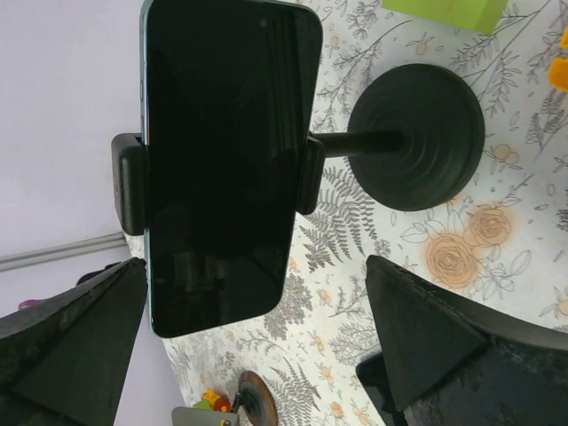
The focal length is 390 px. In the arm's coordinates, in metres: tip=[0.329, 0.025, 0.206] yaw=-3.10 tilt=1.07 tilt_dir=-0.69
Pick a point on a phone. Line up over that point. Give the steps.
Phone: pixel (230, 51)
Going straight down, the gripper lands at: (494, 200)
Error right in the image: about -0.010 m
Error up in the image: about 0.077 m
Image right, in the arm's axes = (cos(yaw), sin(yaw)) = (cos(-3.10), sin(-3.10)) = (-0.999, -0.042)
Image up, in the arm's axes = (-sin(yaw), cos(yaw)) = (0.042, -0.999)
Move = error right * image right + error up * image up = -0.010 * (-0.999, -0.042) + 0.077 * (0.042, -0.999) = (0.013, -0.077) m
New position = tip + move = (0.329, 0.025) + (0.013, -0.077) = (0.342, -0.052) m
Length of the move = sqrt(0.013^2 + (-0.077)^2) = 0.078 m
Lined up before moving (within 0.02 m)? 0.078 >= 0.02, so no
